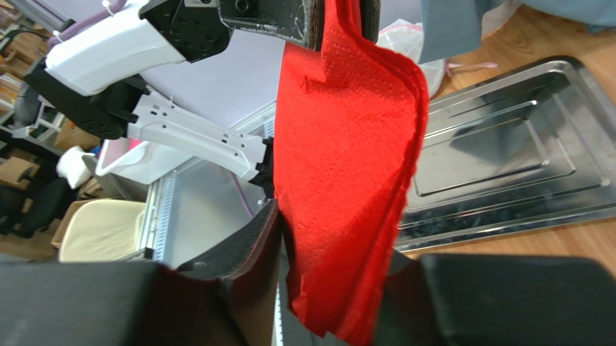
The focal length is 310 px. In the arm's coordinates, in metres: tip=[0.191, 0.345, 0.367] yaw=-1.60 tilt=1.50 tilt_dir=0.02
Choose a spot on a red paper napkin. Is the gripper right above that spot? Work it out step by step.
Red paper napkin: pixel (352, 107)
Spot straight below the gripper: (442, 319)
Offset right in the picture ≈ 0.048 m (as if seen from straight overhead; perspective puts the point's pixel left of the landing spot)
Offset up in the picture ≈ -0.008 m (as if seen from straight overhead; perspective puts the point's pixel above the landing spot)
Picture right, in the arm's axes = (cos(yaw), sin(yaw)) = (cos(-1.60), sin(-1.60)) = (-0.029, -1.000)
Picture up, in the arm's axes = (-sin(yaw), cos(yaw)) = (1.000, -0.029)
Move = offset right · picture right + offset up · picture up = 0.048 · (-0.029, -1.000) + (-0.008) · (1.000, -0.029) = (-0.009, -0.048) m
Target = tip + move = (0.191, 0.345) + (-0.009, -0.048) = (0.182, 0.297) m
Length of the move = √((-0.009)² + (-0.048)²) = 0.049 m
Lined up (within 0.02 m)? 0.049 ≥ 0.02, so no
